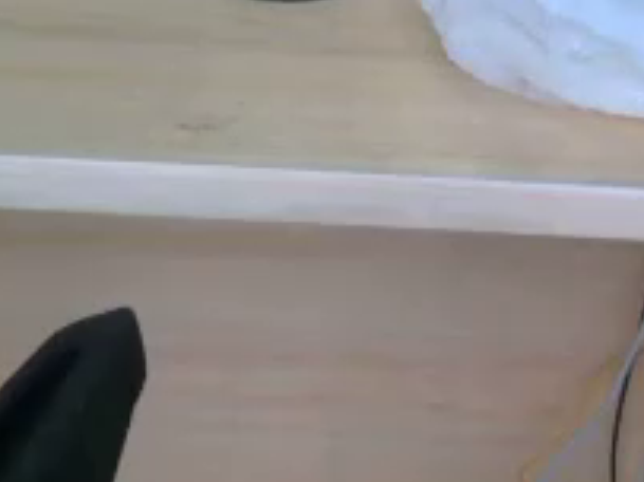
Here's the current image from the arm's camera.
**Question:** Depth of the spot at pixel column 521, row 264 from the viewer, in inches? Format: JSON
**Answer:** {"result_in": 32.8}

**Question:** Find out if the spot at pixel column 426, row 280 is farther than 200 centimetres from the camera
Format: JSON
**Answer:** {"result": false}

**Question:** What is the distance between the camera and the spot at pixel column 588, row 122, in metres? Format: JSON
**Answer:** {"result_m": 0.362}

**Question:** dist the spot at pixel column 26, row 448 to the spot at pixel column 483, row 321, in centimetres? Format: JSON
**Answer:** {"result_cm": 77.6}

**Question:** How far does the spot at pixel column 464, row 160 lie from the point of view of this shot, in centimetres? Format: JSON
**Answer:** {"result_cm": 33.9}

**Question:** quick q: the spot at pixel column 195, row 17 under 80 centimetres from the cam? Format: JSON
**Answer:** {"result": true}

